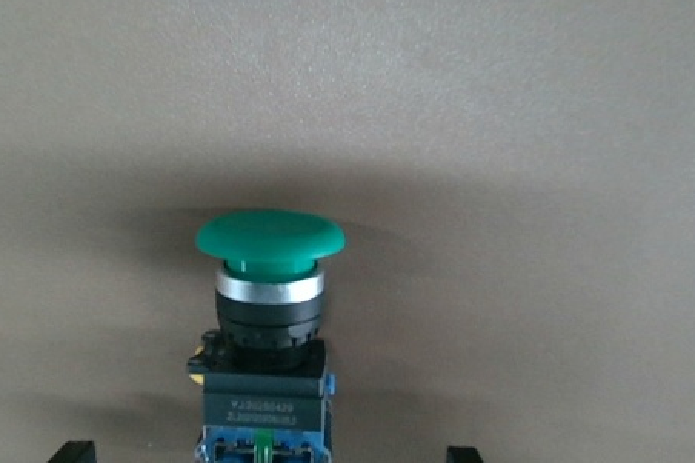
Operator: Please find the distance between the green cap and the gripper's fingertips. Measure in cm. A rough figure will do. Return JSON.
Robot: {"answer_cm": 6}
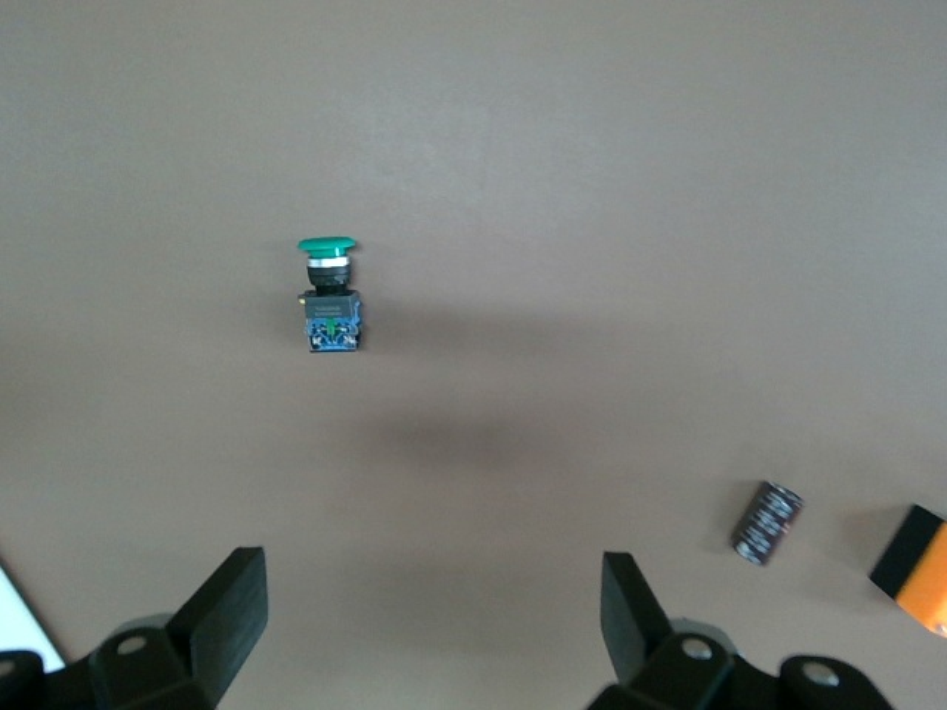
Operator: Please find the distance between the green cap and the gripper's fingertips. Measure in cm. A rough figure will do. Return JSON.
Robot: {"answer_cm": 27}
